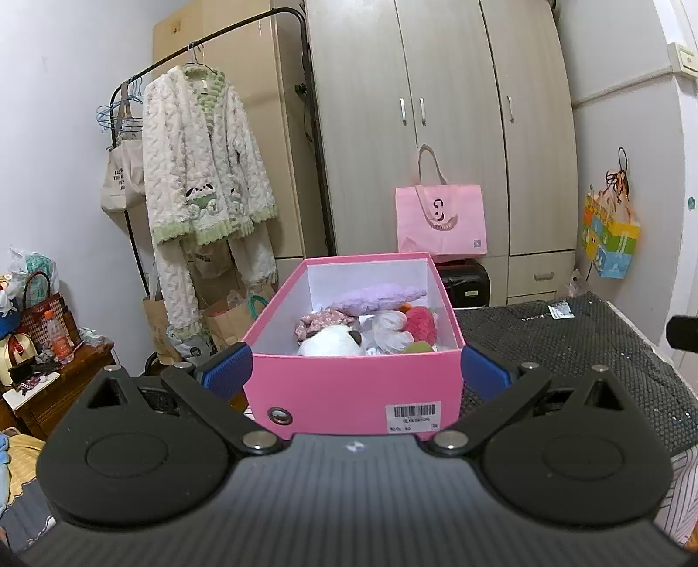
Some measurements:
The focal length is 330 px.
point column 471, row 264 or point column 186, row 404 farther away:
Point column 471, row 264.
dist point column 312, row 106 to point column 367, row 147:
27.9 cm.
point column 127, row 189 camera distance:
107.8 cm.
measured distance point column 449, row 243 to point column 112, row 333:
148.7 cm.
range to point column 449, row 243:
108.2 cm.
